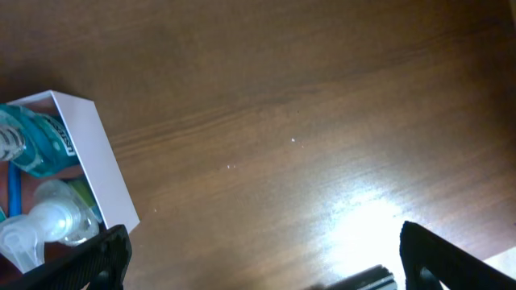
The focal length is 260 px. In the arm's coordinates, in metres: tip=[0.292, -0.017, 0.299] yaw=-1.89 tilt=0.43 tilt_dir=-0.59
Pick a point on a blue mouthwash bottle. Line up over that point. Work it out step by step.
Blue mouthwash bottle: pixel (36, 146)
Where the gripper would land: (231, 163)
Gap right in the image ≈ -0.188 m
Gap up in the image ≈ 0.028 m
Image right, in the arm's axes = (cos(yaw), sin(yaw)) = (cos(-1.89), sin(-1.89)) = (-0.314, -0.949)
Image up, in the arm's axes = (-sin(yaw), cos(yaw)) = (0.949, -0.314)
Move = gap right × image right + gap up × image up = -0.188 × (-0.314, -0.949) + 0.028 × (0.949, -0.314) = (0.086, 0.170) m
Goal = tip + move = (0.292, -0.017) + (0.086, 0.170) = (0.378, 0.153) m
Distance to move = √(0.086² + 0.170²) = 0.191 m
Already lined up (within 0.02 m)? 0.191 ≥ 0.02, so no
